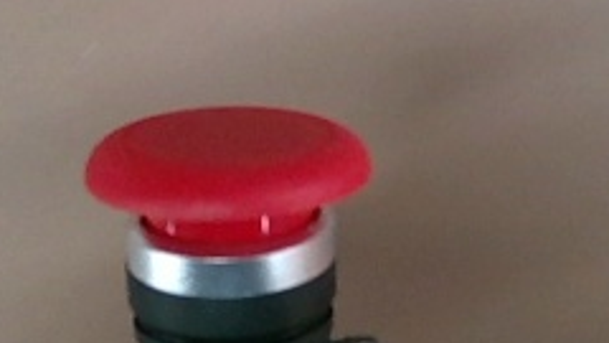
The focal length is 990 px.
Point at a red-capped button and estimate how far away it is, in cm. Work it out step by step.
Position in the image: (224, 179)
Opposite edges: (87, 180), (364, 180)
Apparent size = 364 - 87 = 277 px
Physical size ≈ 3.7 cm
Distance from the camera = focal length × physical size / apparent size = 990 × 3.7 / 277 = 13.2 cm
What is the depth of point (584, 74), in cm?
36.5
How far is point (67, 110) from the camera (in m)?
0.399
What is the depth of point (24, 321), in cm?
42.0
